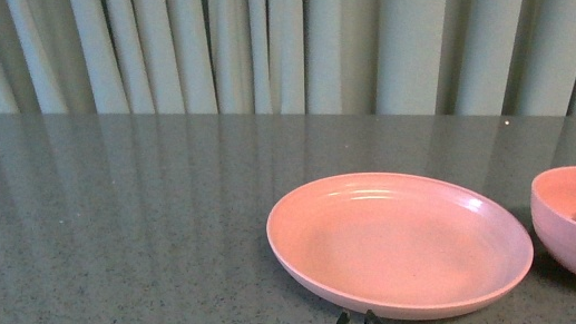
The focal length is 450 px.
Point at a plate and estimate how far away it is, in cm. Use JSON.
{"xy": [396, 245], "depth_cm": 35.2}
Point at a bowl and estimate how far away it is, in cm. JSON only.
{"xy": [567, 194], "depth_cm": 36.8}
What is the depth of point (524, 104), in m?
0.726
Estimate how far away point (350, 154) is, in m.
0.564
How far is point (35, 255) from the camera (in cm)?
34.8
